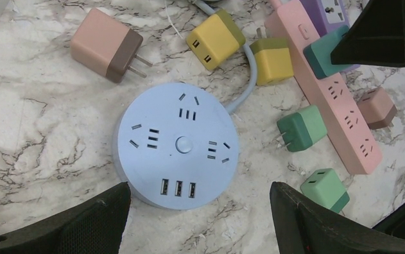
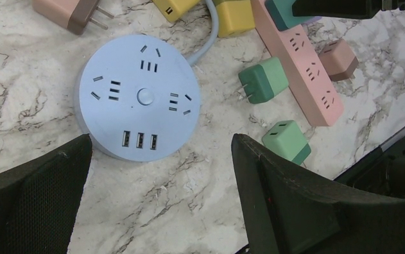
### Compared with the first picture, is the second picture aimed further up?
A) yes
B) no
B

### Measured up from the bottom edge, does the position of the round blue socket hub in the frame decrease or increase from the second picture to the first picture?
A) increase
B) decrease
B

